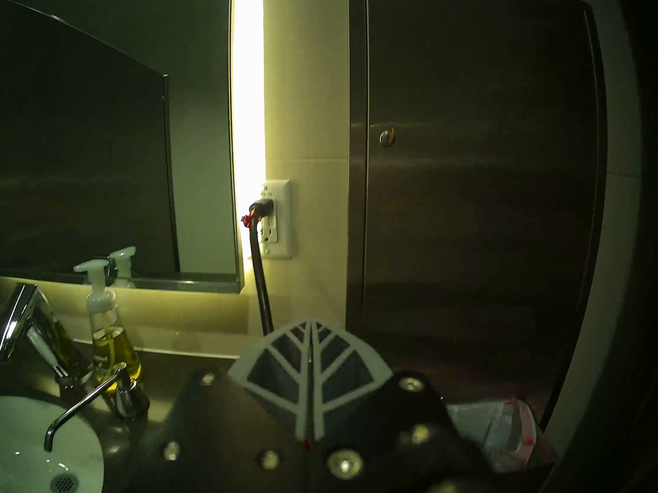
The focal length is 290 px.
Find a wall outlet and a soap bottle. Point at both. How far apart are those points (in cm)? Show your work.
Wall outlet: pixel (276, 226), depth ≈ 43.5 cm
Soap bottle: pixel (123, 256), depth ≈ 41.6 cm
Gap across the image ≈ 23.9 cm
Depth gap = 43.5 - 41.6 = 1.9 cm
Straight-line distance = √(gap across the image² + depth gap²) = √(23.9² + 1.9²) = 24.0 cm
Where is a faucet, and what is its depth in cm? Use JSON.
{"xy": [131, 403], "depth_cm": 35.7}
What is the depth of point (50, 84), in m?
0.360
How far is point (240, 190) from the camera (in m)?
0.397
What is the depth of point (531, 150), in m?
0.385
